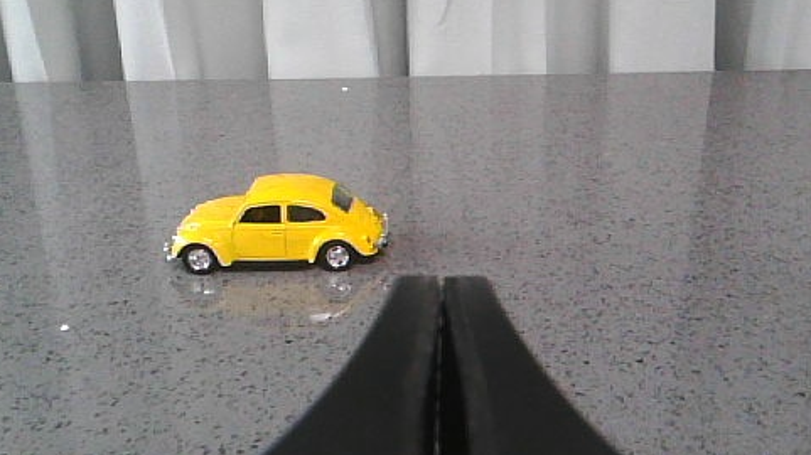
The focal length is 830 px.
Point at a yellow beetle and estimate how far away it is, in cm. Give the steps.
Position in the image: (290, 218)
Opposite edges: (180, 224), (386, 221)
Apparent span = √((386 − 180)² + (224 − 221)²) = 206 px
Physical span ≈ 10.4 cm
Depth = focal length × physical span / apparent span = 830 × 10.4 / 206 = 41.9 cm
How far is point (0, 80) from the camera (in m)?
0.789
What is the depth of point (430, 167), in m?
0.547
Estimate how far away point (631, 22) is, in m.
0.733
